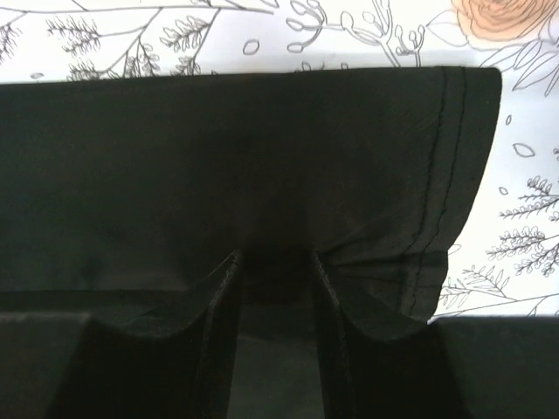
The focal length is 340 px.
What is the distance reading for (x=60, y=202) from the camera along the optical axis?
14.0cm

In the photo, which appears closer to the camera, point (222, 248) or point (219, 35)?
point (219, 35)

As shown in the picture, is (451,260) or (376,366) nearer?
(376,366)

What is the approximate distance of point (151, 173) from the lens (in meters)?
0.135

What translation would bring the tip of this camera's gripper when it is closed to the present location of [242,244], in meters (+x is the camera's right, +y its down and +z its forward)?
(-0.015, -0.005, 0.000)

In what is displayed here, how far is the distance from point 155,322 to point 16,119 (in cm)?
10.9

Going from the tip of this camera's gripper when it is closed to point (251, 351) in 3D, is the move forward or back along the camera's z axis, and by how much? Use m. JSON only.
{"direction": "forward", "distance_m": 0.026}

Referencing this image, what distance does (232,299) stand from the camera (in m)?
0.113

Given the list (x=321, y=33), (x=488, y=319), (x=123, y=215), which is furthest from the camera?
(x=123, y=215)

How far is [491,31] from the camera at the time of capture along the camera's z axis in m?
0.118

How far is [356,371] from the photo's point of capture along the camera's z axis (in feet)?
0.192

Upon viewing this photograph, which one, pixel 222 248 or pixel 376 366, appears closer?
pixel 376 366

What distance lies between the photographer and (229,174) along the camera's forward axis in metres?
0.136

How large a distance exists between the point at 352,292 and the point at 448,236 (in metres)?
0.076

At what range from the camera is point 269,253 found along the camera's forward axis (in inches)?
5.95

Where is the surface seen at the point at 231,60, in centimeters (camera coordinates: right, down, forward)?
(-1.7, -5.6, 12.4)

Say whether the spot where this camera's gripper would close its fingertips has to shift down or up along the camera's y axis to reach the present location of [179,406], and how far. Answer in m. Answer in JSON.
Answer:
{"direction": "down", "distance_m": 0.017}

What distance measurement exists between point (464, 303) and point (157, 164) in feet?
0.509

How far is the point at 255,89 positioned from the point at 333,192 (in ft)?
0.164

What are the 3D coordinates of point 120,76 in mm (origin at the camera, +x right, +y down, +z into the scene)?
(-59, -51, 127)

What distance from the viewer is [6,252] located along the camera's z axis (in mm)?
150

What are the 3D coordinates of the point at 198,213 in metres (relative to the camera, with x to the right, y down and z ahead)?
(-0.034, 0.000, 0.142)

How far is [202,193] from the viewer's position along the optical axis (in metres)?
0.139

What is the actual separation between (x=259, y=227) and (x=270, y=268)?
0.021 m

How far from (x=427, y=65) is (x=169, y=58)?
9.4 centimetres

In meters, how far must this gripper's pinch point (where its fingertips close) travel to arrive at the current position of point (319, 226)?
0.023

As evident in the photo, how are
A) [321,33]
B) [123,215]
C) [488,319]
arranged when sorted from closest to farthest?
[488,319], [321,33], [123,215]
